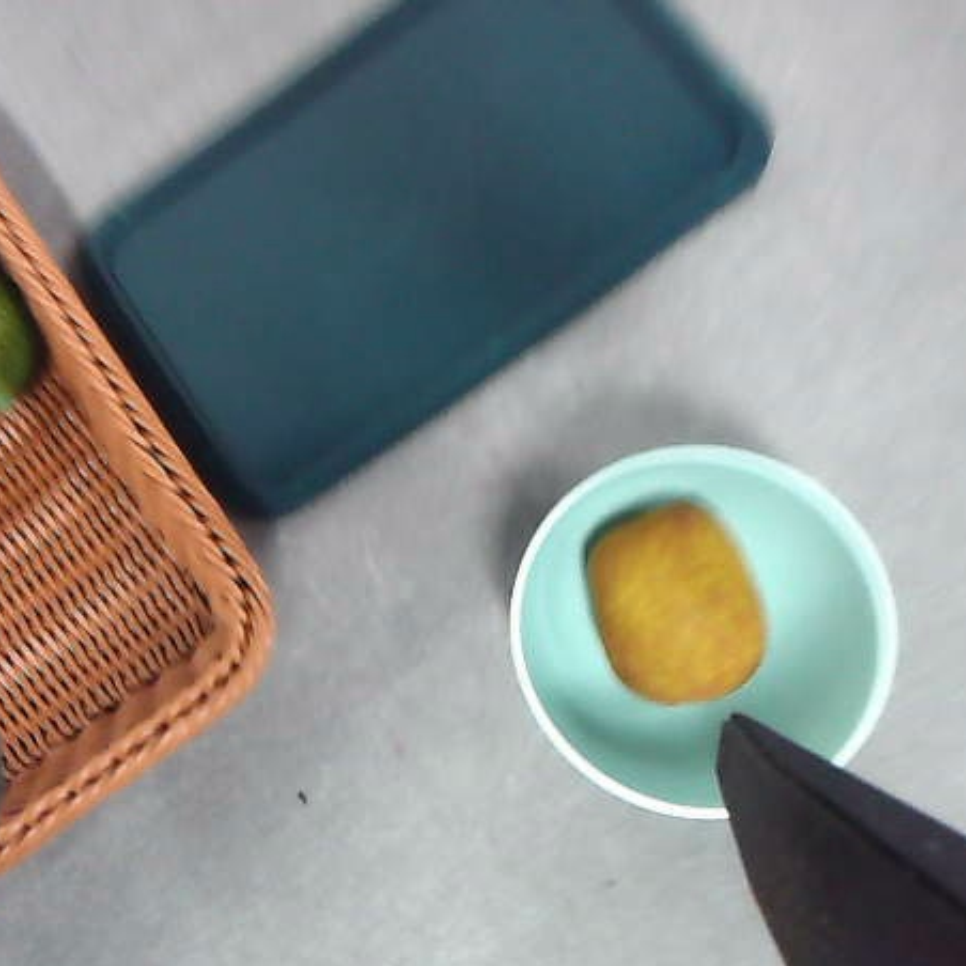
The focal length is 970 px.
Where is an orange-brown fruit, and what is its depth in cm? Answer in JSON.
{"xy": [674, 603], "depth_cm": 33.3}
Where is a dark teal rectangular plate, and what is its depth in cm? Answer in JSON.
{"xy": [434, 238], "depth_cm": 41.0}
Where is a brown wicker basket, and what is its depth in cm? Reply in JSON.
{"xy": [69, 620], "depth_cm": 41.0}
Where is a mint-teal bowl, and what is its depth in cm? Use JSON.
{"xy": [836, 563], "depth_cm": 33.8}
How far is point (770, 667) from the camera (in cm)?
35.6
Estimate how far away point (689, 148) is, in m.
0.395
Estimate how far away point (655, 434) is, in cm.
38.6
